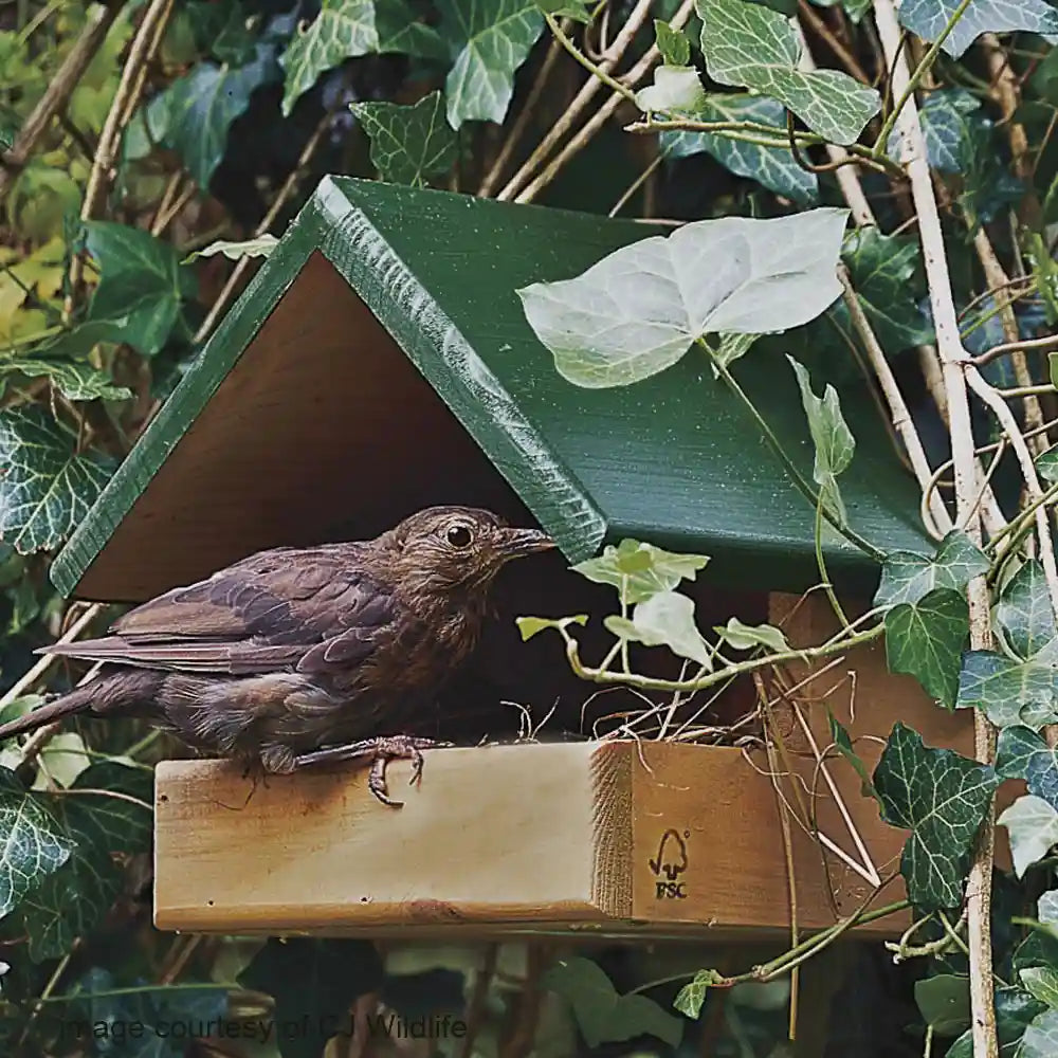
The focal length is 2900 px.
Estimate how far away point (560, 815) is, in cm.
92.9
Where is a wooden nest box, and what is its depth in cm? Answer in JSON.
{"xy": [504, 432], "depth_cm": 97.7}
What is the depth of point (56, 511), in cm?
121.5
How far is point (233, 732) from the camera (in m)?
1.041
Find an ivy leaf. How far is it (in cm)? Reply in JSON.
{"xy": [686, 293], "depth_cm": 89.4}
